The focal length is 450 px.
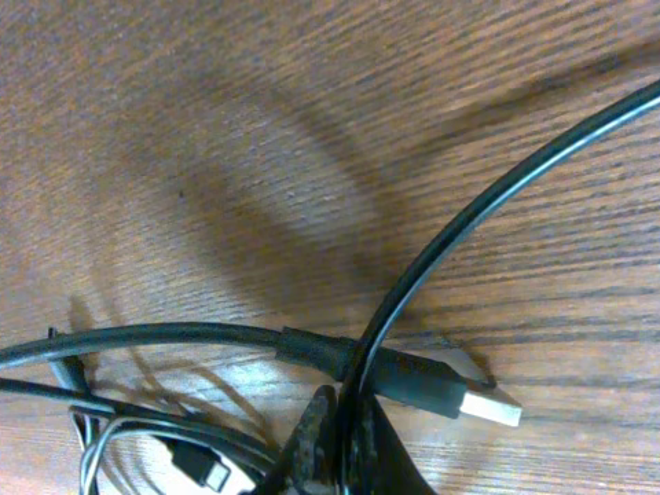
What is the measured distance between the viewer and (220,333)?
117 millimetres

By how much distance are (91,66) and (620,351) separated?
0.431 ft

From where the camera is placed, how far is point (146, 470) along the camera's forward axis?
0.624ft

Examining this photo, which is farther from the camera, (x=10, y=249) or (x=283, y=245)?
(x=10, y=249)

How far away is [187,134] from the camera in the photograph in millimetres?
104

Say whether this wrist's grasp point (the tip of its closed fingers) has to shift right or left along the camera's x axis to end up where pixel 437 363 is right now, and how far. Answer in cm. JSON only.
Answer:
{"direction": "right", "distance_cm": 2.0}

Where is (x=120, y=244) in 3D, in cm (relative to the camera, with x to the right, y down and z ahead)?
(-6.2, -0.1, 13.4)

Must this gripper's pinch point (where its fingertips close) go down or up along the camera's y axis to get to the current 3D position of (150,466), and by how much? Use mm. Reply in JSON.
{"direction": "down", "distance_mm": 56}

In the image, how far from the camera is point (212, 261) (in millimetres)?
120

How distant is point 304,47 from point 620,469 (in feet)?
0.36

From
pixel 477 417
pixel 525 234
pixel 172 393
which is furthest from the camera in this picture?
pixel 172 393

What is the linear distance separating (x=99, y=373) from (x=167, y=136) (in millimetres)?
110

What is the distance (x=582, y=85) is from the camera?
0.07 metres

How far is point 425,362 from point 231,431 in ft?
0.26

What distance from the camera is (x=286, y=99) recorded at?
9.0 centimetres

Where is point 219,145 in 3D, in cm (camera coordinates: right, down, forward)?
(-2.5, -2.3, 10.2)

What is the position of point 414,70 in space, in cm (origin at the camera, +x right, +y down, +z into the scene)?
(1.5, -3.1, 7.7)

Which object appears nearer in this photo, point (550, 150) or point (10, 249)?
point (550, 150)

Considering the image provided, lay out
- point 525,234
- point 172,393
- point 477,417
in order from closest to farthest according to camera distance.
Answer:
point 525,234, point 477,417, point 172,393

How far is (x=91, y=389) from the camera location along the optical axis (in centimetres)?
18.0

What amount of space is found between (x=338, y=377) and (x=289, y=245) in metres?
0.03

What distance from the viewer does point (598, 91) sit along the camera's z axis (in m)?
0.07

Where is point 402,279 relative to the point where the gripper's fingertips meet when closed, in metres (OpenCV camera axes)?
(0.010, -0.028, -0.008)

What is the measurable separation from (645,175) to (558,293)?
0.03 m

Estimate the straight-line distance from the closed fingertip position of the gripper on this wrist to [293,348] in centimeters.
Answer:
2.2

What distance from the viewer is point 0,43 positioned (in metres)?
0.12

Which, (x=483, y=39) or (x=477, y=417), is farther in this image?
(x=477, y=417)
